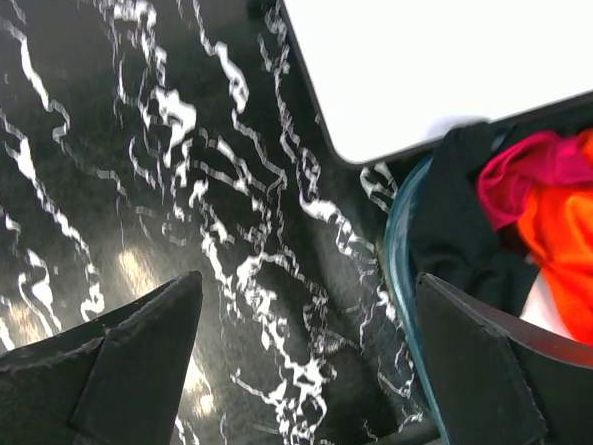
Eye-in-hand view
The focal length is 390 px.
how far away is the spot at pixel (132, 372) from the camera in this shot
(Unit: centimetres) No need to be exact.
9 cm
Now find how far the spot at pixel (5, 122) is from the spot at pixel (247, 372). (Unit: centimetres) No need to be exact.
29 cm
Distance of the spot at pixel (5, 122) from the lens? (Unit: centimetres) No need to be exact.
31 cm
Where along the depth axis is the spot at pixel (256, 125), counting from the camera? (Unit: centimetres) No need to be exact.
32 cm
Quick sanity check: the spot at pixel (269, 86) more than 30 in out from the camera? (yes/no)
No
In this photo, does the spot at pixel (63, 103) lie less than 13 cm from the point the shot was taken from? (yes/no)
No
